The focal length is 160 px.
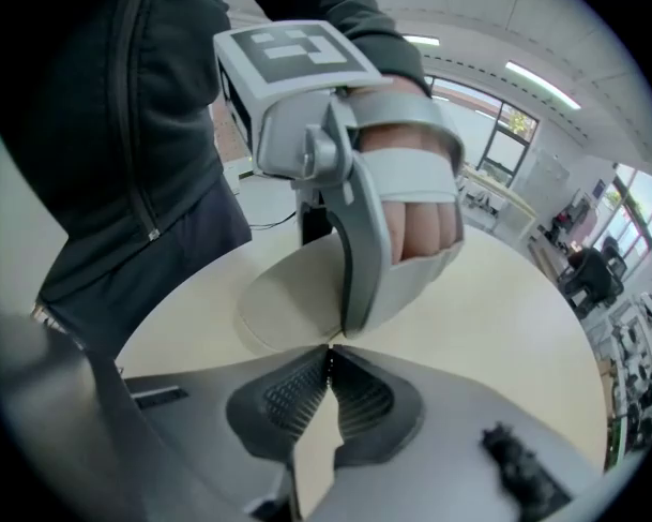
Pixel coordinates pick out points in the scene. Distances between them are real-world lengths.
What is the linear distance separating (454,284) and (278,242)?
0.261m

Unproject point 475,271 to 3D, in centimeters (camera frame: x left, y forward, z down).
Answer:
(-25.5, 21.4, 1.6)

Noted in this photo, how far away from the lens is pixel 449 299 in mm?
179

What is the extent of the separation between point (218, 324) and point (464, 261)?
0.366m

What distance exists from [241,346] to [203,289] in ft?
0.276

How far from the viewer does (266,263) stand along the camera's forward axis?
0.194m

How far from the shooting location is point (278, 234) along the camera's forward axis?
23.5 centimetres

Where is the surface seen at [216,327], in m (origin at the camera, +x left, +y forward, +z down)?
(0.106, 0.134, 0.063)

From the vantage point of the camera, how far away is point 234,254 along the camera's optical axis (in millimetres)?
201

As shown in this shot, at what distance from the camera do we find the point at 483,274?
21.0cm

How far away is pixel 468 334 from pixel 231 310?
0.272 meters

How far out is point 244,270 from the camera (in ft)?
0.601

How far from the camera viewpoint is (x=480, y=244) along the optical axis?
27.1 cm

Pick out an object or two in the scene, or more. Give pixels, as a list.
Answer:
- case (283, 302)

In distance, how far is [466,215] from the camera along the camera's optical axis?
7.448 ft
